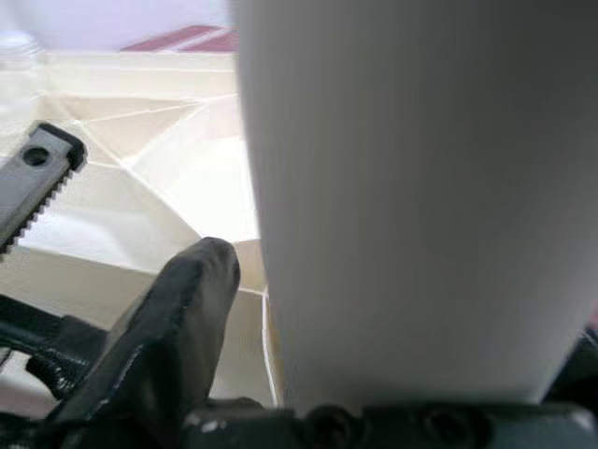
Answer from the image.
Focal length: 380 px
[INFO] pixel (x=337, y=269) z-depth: 58mm
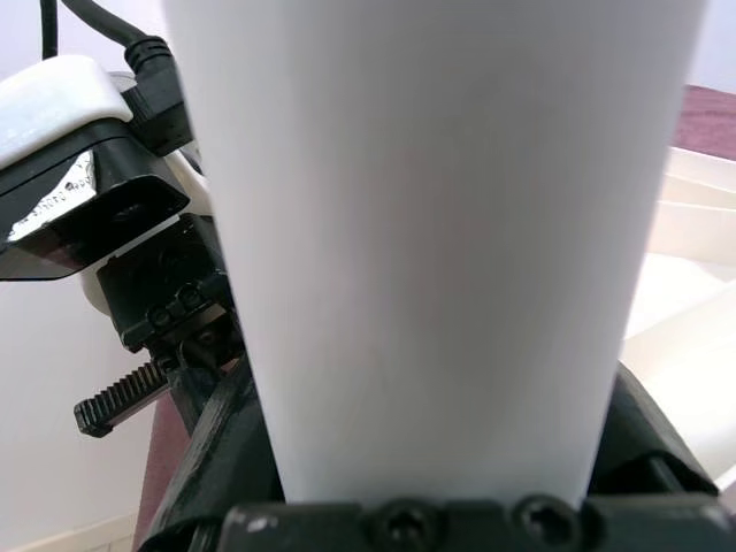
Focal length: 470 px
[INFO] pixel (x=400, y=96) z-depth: 42mm
